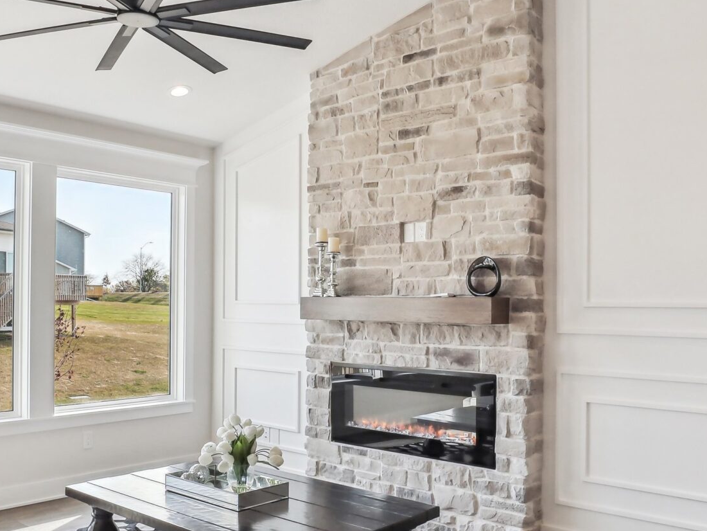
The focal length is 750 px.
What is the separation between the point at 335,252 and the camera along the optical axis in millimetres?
4874

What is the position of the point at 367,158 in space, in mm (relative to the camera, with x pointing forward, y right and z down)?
(4829, 66, -643)

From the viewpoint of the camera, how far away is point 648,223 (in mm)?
3899

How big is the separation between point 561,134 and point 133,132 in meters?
3.00

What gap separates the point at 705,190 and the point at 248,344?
3282 mm

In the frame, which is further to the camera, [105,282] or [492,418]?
[105,282]

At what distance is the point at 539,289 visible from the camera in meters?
4.15

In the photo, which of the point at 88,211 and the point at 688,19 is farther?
the point at 88,211

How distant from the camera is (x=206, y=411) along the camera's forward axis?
5.95m

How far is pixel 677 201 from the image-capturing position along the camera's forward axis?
151 inches

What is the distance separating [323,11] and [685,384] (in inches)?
109

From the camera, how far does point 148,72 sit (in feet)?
15.3

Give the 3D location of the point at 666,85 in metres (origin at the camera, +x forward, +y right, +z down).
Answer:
(3.92, 1.49, -0.84)

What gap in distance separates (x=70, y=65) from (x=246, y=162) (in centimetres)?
171

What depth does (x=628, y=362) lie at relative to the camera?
390 cm

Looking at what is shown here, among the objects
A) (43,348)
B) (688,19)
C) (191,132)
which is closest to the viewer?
(688,19)

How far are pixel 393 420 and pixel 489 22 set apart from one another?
2.29m

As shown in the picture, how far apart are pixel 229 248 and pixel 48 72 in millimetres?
1966

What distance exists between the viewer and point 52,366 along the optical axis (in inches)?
193

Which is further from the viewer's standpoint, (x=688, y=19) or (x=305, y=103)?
(x=305, y=103)

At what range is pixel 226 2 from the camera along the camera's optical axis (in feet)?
8.43

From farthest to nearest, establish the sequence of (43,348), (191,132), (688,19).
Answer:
(191,132)
(43,348)
(688,19)

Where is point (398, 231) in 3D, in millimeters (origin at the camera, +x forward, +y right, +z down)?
(4625, 252, -185)
